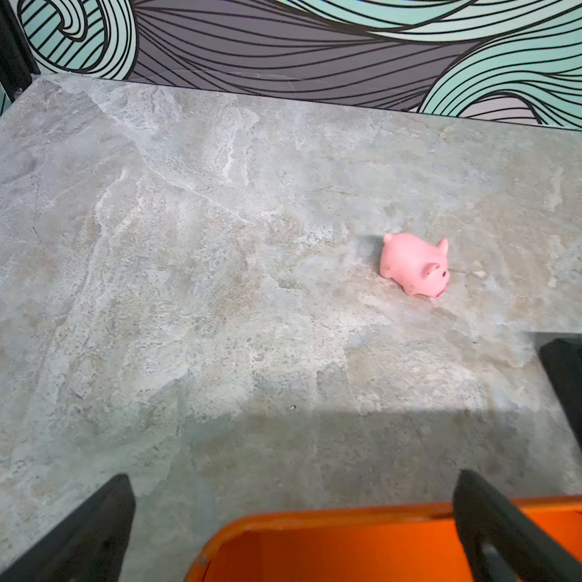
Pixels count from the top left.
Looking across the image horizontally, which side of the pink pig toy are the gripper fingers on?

left

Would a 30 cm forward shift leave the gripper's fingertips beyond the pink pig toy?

yes

